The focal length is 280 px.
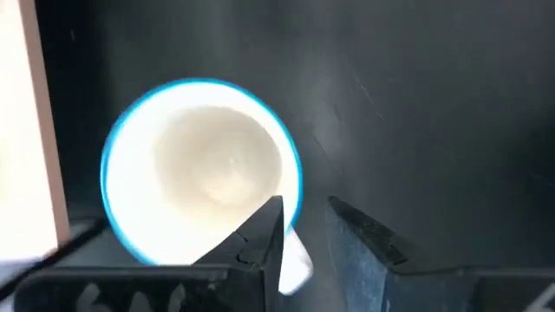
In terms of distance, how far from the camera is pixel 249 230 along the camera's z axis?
75 millimetres

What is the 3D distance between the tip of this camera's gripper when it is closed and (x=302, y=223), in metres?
0.120

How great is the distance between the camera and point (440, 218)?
0.750 ft

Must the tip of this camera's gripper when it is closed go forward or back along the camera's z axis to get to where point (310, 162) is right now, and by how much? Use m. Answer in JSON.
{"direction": "forward", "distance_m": 0.112}

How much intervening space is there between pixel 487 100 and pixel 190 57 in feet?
0.776

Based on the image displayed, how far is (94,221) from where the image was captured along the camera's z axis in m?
0.220

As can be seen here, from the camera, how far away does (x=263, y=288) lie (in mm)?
62

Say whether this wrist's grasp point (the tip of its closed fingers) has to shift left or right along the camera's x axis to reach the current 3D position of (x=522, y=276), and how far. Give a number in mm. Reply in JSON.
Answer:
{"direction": "right", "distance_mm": 21}

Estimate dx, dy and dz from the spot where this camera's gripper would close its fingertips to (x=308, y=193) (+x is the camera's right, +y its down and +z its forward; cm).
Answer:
(1.2, 0.9, 11.4)

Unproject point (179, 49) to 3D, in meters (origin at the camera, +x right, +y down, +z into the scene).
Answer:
(-0.076, -0.083, 0.212)

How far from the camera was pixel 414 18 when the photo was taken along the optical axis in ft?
0.707

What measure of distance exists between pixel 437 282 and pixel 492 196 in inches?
9.40

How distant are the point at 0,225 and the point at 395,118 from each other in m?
0.279

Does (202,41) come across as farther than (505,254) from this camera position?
No

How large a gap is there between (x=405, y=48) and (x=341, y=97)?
0.063 meters

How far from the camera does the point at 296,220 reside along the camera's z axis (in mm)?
224

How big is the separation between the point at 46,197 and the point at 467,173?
0.998ft

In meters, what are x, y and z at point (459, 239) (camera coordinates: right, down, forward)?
(0.149, 0.067, 0.230)

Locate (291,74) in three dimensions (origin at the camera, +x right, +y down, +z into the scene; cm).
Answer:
(0.9, -6.5, 21.6)

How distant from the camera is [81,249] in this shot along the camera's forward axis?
0.221 meters

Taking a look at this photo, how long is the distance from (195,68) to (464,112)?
0.703ft

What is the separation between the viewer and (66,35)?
20.9 centimetres

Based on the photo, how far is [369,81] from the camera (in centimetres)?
21.8
